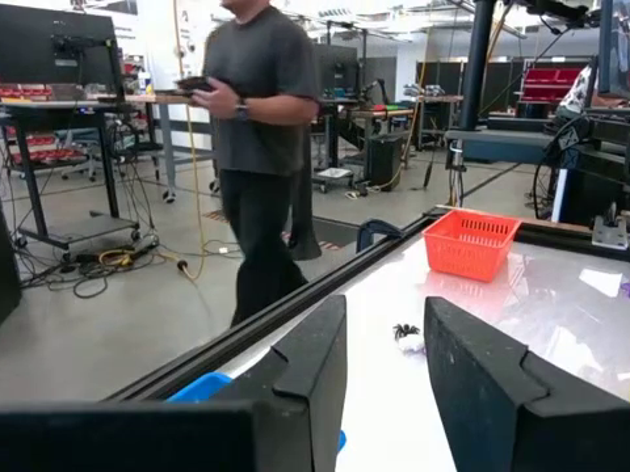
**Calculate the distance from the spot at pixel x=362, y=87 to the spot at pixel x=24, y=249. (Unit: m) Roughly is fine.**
3.20 m or so.

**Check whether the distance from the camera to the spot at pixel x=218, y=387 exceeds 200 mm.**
Yes

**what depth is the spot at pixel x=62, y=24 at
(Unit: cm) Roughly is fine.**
Approximately 258 cm.

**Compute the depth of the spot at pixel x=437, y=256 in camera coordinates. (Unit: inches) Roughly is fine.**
It's about 23 in away.

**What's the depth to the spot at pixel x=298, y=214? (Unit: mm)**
The spot at pixel x=298, y=214 sits about 2986 mm away.

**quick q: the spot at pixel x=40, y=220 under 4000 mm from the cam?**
Yes

